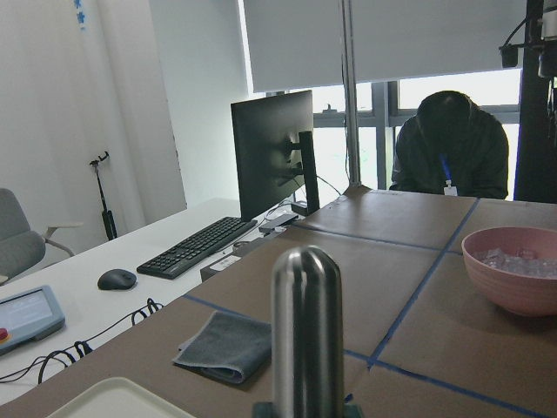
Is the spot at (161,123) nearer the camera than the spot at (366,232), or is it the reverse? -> The spot at (366,232).
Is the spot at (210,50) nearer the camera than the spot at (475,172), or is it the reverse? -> The spot at (475,172).
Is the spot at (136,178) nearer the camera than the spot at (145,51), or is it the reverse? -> The spot at (145,51).
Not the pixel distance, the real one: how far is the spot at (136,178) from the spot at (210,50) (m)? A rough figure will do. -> 0.9m.
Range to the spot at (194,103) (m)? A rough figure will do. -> 2.4m.
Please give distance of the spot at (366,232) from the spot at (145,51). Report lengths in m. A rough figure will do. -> 1.8m.
